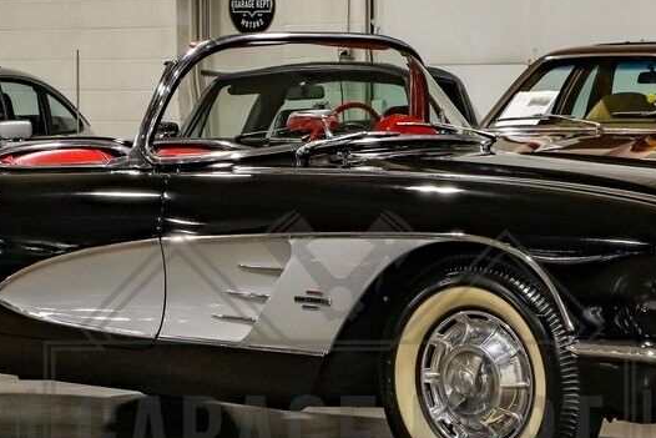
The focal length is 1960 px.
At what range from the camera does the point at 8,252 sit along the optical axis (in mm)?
6269

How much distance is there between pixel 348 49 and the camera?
6.87 meters

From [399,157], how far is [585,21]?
1034 centimetres

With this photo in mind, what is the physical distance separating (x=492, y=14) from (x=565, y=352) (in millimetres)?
11591

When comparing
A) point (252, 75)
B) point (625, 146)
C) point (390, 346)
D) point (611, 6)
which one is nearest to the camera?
point (390, 346)

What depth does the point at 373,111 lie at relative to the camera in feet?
21.8

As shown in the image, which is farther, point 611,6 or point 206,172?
point 611,6

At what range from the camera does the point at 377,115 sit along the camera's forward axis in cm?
665

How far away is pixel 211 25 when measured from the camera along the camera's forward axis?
18.2 meters

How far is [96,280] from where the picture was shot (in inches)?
240

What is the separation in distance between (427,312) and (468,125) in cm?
170

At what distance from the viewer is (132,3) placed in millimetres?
18149

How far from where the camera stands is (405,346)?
5532mm

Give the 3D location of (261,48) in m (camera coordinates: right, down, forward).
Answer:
(-0.23, -0.58, 6.66)

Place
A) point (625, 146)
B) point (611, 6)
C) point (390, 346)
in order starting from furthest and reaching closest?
point (611, 6) → point (625, 146) → point (390, 346)

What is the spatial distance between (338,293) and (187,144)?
999mm

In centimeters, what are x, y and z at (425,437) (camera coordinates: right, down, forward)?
(28, 62, 552)

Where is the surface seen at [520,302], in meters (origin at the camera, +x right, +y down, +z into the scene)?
(0.52, 0.23, 5.30)

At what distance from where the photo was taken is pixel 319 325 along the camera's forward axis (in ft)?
18.5

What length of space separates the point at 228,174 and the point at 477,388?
1104 millimetres

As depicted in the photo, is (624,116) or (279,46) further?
(624,116)

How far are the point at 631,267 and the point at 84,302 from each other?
1.82 m
